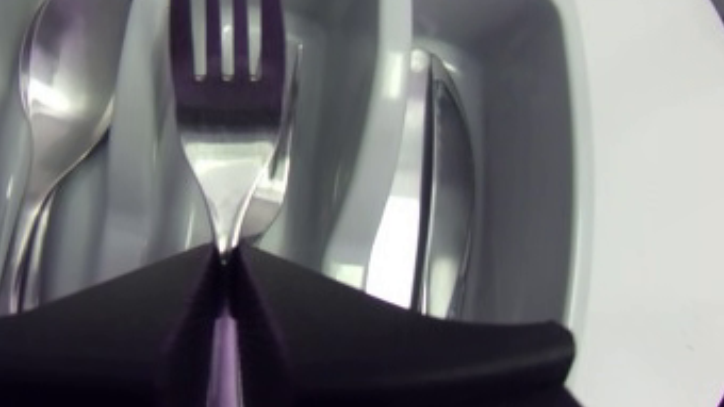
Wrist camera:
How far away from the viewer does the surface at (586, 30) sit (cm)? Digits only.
22.3
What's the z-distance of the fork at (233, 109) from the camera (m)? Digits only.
0.092
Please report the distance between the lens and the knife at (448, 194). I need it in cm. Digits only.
17.9
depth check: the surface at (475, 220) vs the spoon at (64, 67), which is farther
surface at (475, 220)
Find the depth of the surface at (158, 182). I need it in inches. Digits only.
5.0
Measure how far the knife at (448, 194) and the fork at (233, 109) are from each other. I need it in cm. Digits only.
10.6
